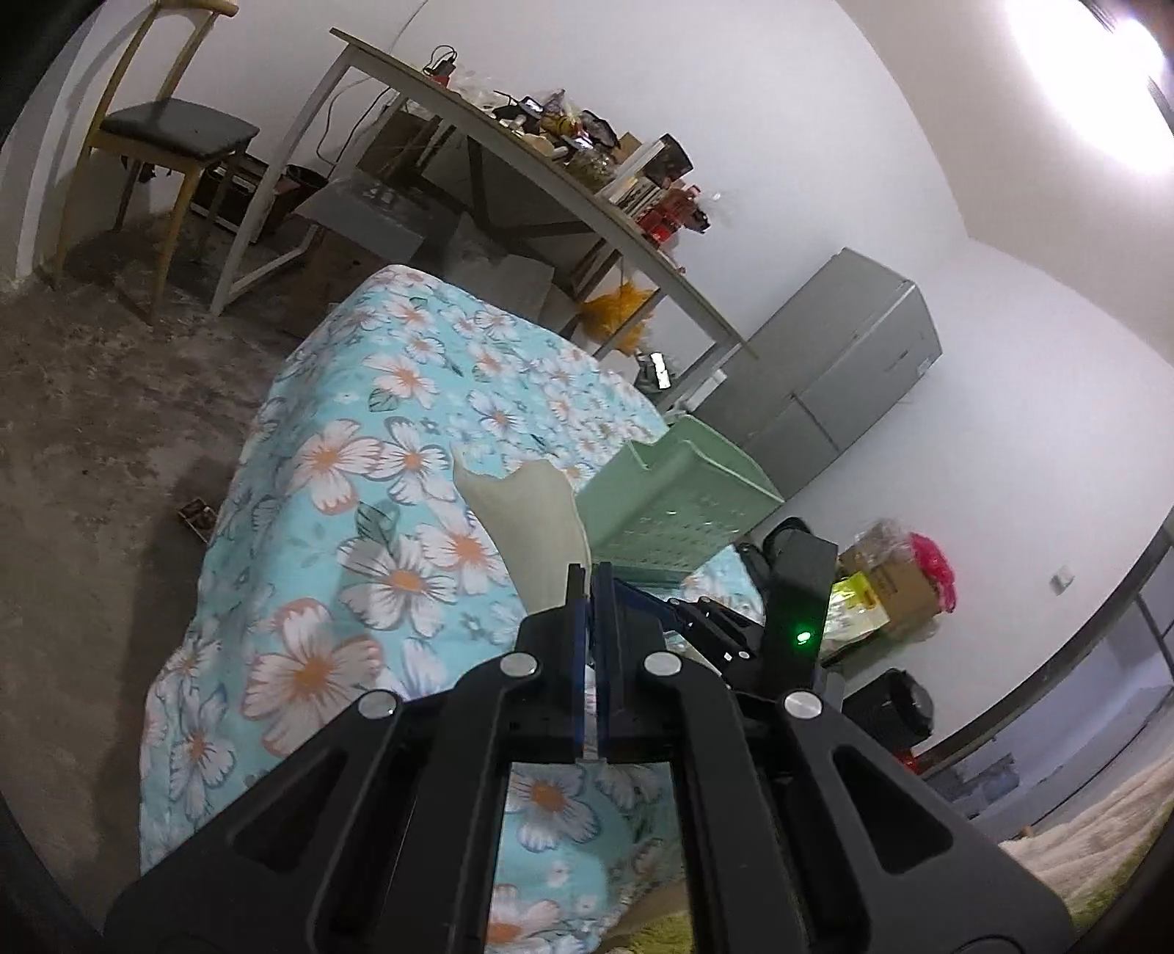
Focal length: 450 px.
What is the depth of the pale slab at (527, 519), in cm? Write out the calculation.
Real span ~ 3.0 cm
Endpoints: (491, 539), (574, 493)
Span in the image = sqrt((574 - 491)**2 + (539 - 493)**2) = 95 px
Distance = focal length * real span / span in the image = 450 * 3.0 / 95 = 14.2 cm
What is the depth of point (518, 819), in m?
0.167
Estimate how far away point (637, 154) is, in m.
1.152
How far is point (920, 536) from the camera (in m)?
1.623
